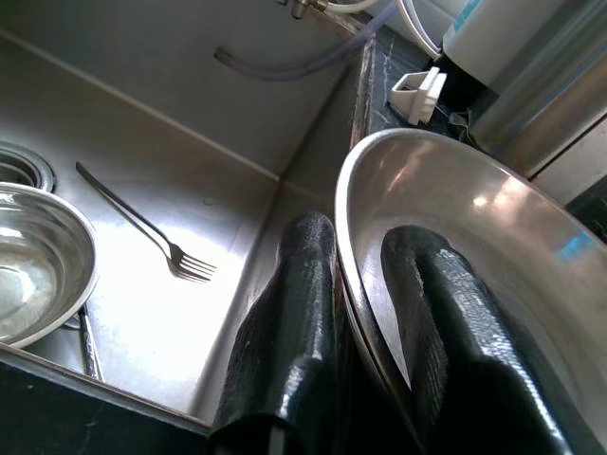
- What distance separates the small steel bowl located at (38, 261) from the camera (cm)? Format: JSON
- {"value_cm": 33.5}
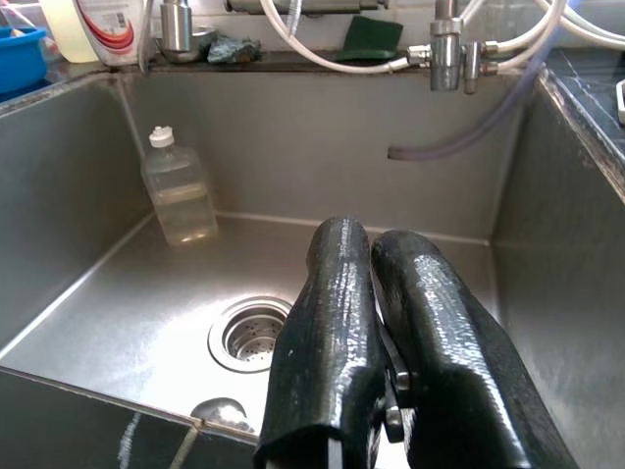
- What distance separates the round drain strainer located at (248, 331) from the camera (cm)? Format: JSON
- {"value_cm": 47.5}
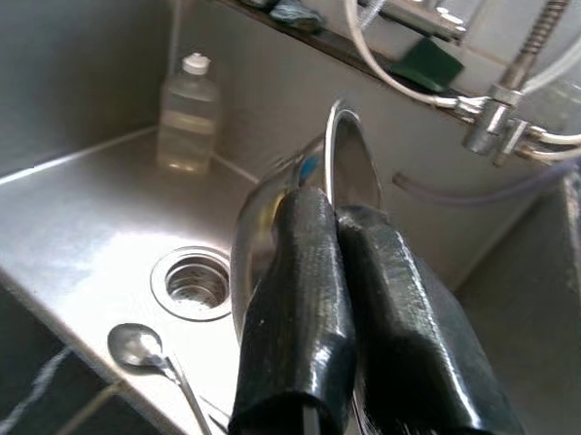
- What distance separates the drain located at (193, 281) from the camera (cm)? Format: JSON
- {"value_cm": 47.6}
